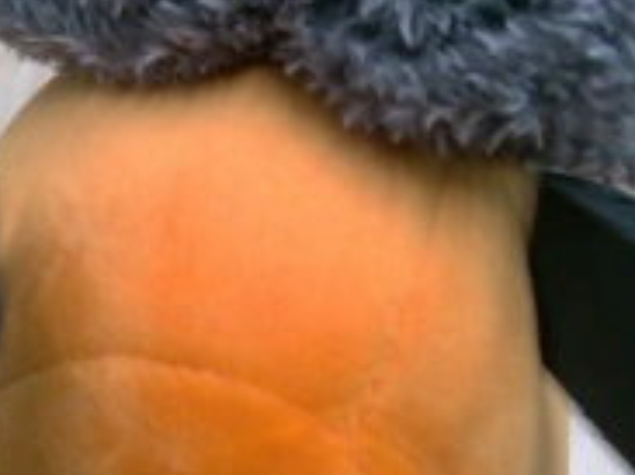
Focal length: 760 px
distance camera the point at (43, 452)
Roughly is fine.
Answer:
8 centimeters
distance from camera to the point at (168, 171)? Roughly is fine.
Answer:
9 centimeters
The point at (522, 348) closer than 20 centimeters to the lens? (yes/no)
Answer:
Yes
So how far away from us is the point at (549, 213) in this picture? Roughly is fine.
Answer:
9 centimeters
